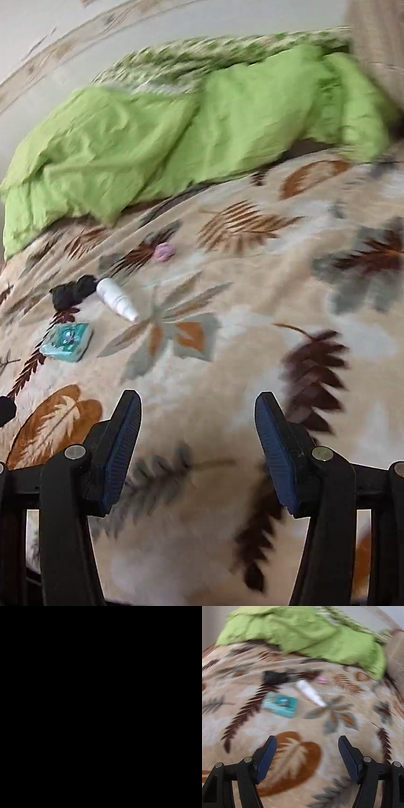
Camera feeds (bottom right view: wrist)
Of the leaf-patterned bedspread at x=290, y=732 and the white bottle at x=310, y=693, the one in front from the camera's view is the leaf-patterned bedspread.
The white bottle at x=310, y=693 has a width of 1.3 inches.
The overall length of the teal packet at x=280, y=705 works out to 3.2 inches.
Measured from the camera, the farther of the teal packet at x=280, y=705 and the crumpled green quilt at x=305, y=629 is the crumpled green quilt.
